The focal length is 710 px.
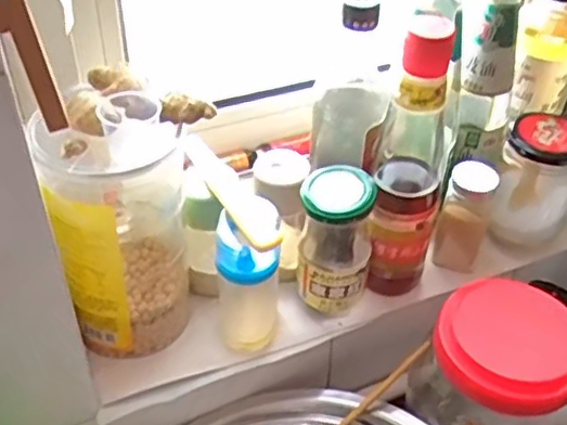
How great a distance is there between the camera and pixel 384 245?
0.606 meters

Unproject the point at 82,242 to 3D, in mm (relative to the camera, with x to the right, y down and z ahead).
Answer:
(-136, 20, 490)

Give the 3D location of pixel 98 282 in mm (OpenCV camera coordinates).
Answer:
(-133, 50, 518)

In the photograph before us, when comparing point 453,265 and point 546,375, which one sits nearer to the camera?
point 546,375

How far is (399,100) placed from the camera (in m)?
0.528

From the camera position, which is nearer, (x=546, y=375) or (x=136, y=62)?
(x=546, y=375)

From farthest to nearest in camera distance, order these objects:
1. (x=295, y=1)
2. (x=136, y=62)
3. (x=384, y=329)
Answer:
(x=136, y=62) > (x=295, y=1) > (x=384, y=329)

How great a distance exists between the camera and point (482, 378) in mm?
529

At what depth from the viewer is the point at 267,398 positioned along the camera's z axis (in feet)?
2.051

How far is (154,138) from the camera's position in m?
0.493

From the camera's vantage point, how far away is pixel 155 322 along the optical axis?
1.857 ft

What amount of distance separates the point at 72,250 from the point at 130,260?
0.087 metres

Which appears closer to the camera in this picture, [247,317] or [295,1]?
[247,317]

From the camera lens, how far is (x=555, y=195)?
0.657 metres

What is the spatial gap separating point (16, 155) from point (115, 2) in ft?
0.681

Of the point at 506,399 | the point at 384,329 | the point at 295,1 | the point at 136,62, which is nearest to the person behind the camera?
the point at 506,399

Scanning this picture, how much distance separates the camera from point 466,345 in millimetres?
543

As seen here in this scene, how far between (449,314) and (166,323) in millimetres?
226

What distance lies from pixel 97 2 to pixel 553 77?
399 millimetres

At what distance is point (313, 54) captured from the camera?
3.481ft

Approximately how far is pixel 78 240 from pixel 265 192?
15.8 cm

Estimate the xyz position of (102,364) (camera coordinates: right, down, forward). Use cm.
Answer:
(-14.4, 12.1, 57.3)

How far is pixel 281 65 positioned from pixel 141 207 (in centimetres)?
54.8
